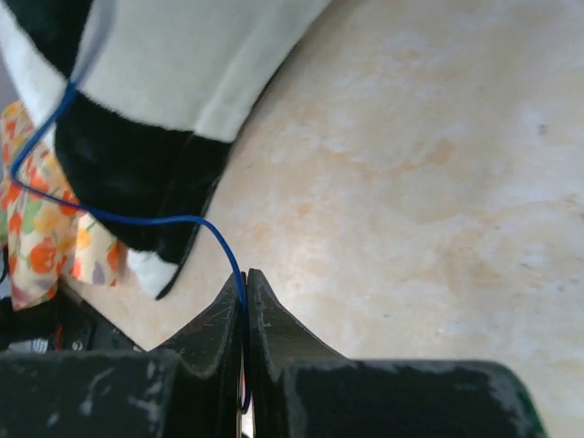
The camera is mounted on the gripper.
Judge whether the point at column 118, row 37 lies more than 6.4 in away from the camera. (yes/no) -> yes
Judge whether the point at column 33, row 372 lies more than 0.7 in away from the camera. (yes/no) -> yes
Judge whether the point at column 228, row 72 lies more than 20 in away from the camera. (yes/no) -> no
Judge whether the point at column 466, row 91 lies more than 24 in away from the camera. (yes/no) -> no
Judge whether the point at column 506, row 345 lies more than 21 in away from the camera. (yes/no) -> no
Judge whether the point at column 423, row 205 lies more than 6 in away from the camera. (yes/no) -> yes
